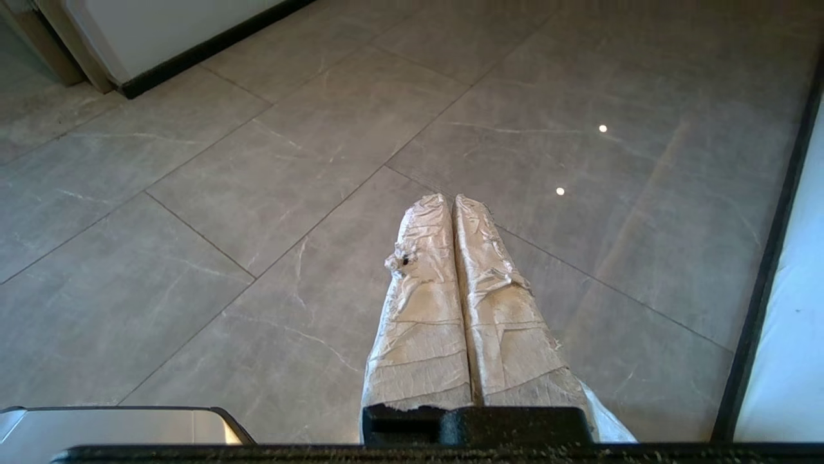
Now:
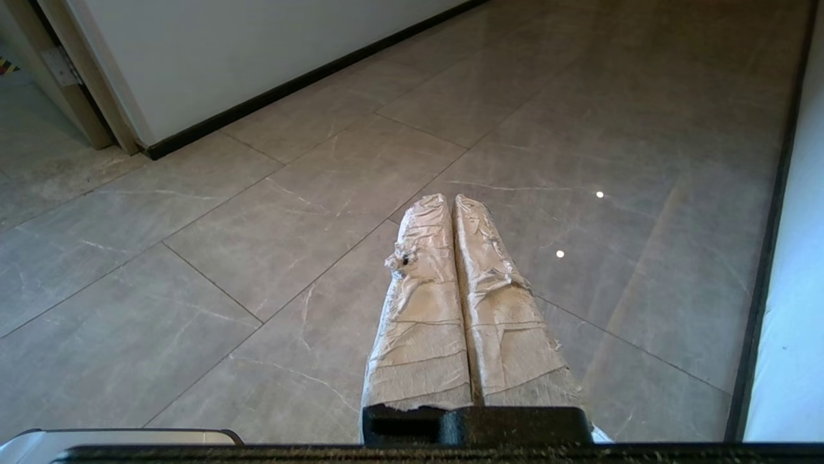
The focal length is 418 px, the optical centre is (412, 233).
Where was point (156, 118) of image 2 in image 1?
[128, 53]
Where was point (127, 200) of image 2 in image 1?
[105, 145]
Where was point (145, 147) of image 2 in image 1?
[119, 84]
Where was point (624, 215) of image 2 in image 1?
[636, 161]
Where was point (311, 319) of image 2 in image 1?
[306, 274]
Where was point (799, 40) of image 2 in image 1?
out of view
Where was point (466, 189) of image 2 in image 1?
[468, 133]
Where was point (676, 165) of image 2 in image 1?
[695, 105]
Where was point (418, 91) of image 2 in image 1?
[417, 18]
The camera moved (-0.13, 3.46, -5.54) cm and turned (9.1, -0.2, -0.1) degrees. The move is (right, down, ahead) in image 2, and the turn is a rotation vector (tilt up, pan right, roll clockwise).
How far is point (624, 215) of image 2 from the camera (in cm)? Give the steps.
Same point in image 1: (636, 161)
Lens distortion: small
Corrected for the turn = (636, 161) rotated by (-9.1, 0.2, 0.1) degrees = (635, 228)
Parallax in y = 228 - 215 = 13 px
Pixels from centre = 228 - 233 = -5 px
Depth = (focal length * move down - pixels from centre * move ahead) / parallax = (418 * 3.46 - (-5) * (-5.54)) / 13 = (1446.28 - 27.7) / 13 = 1418.58 / 13 = 109.1 cm
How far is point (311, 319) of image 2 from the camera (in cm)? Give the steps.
Same point in image 1: (306, 274)
Lens distortion: small
Corrected for the turn = (306, 274) rotated by (-9.1, 0.2, 0.1) degrees = (304, 342)
Parallax in y = 342 - 319 = 23 px
Pixels from centre = 342 - 233 = 109 px
Depth = (focal length * move down - pixels from centre * move ahead) / parallax = (418 * 3.46 - 109 * (-5.54)) / 23 = (1446.28 - (-603.86)) / 23 = 2050.14 / 23 = 89.1 cm
